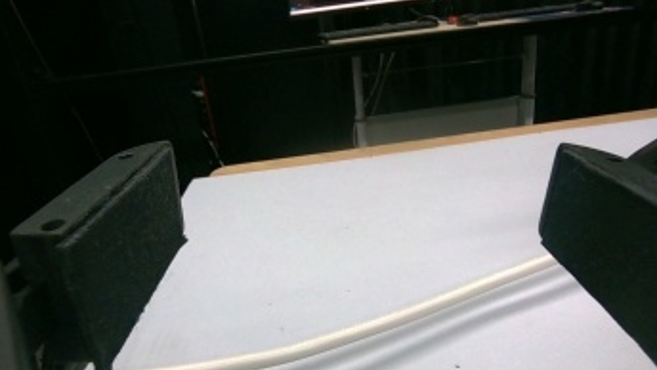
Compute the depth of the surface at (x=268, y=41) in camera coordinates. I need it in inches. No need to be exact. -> Its depth is about 78 in.
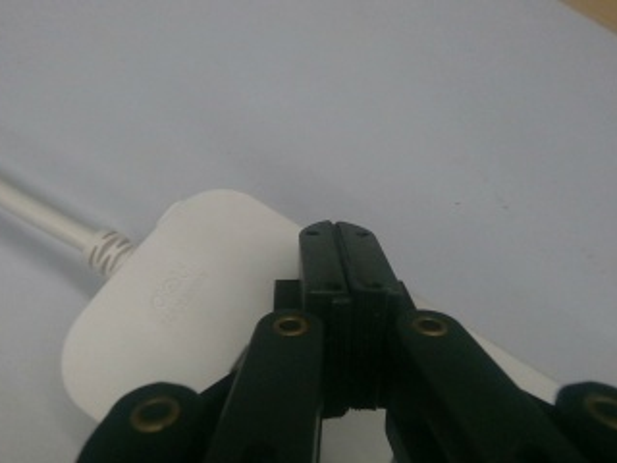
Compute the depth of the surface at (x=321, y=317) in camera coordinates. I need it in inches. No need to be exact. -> Its depth is about 3 in.
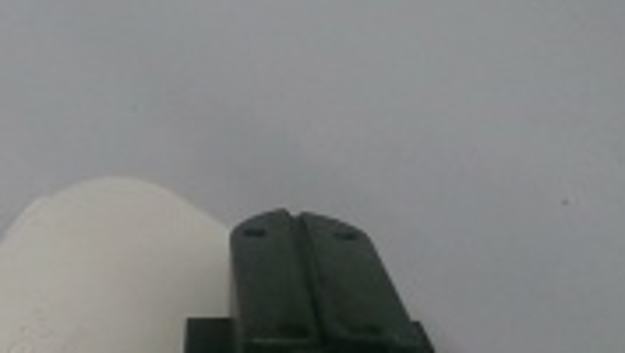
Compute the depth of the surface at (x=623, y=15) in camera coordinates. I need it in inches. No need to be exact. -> Its depth is about 8 in.
